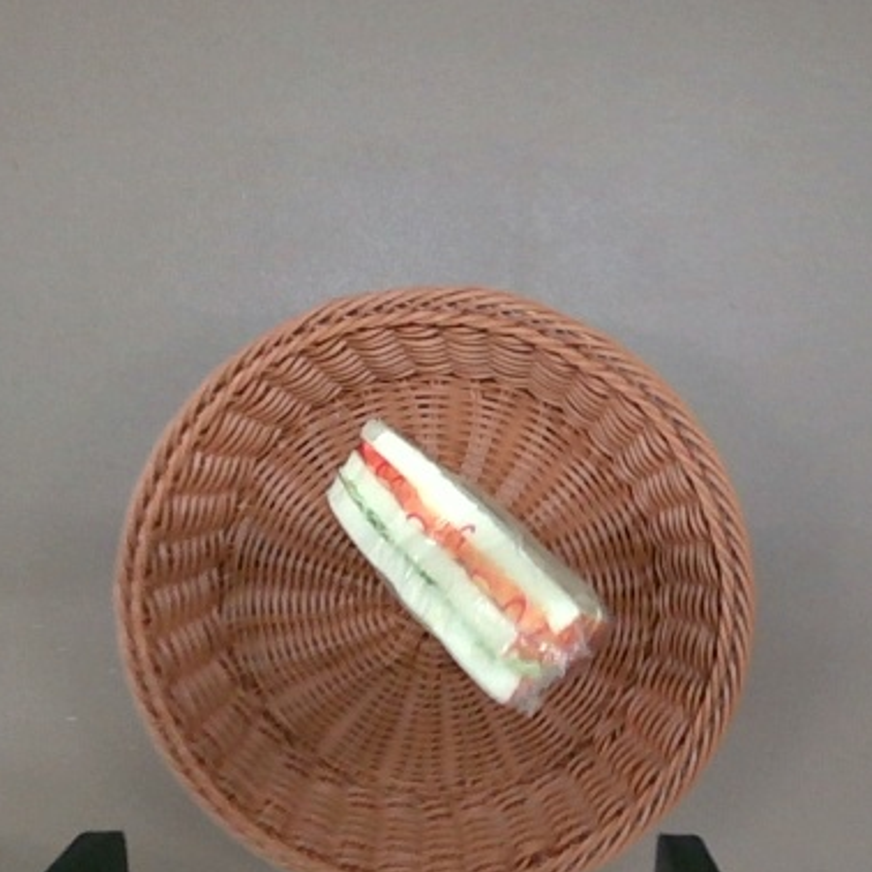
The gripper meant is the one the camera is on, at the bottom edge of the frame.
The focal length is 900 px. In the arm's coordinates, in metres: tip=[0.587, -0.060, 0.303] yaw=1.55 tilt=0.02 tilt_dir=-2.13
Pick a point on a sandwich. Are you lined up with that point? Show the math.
Sandwich: at (464, 566)
Where the gripper would land: (441, 617)
Error right in the image ≈ 0.009 m
Error up in the image ≈ 0.019 m
Image right, in the arm's axes = (cos(yaw), sin(yaw)) = (cos(1.55), sin(1.55)) = (0.021, 1.000)
Image up, in the arm's axes = (-sin(yaw), cos(yaw)) = (-1.000, 0.021)
Move = error right × image right + error up × image up = 0.009 × (0.021, 1.000) + 0.019 × (-1.000, 0.021) = (-0.019, 0.009) m
New position = tip + move = (0.587, -0.060) + (-0.019, 0.009) = (0.568, -0.051) m
Distance to move = √((-0.019)² + 0.009²) = 0.021 m
Lined up (within 0.02 m)? 0.021 ≥ 0.02, so no
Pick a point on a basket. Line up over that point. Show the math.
Basket: at (229, 688)
Where the gripper would land: (441, 617)
Error right in the image ≈ -0.114 m
Error up in the image ≈ -0.056 m
Image right, in the arm's axes = (cos(yaw), sin(yaw)) = (cos(1.55), sin(1.55)) = (0.021, 1.000)
Image up, in the arm's axes = (-sin(yaw), cos(yaw)) = (-1.000, 0.021)
Move = error right × image right + error up × image up = -0.114 × (0.021, 1.000) + (-0.056) × (-1.000, 0.021) = (0.054, -0.115) m
New position = tip + move = (0.587, -0.060) + (0.054, -0.115) = (0.641, -0.175) m
Distance to move = √(0.054² + (-0.115)²) = 0.127 m
Already lined up (within 0.02 m)? 0.127 ≥ 0.02, so no
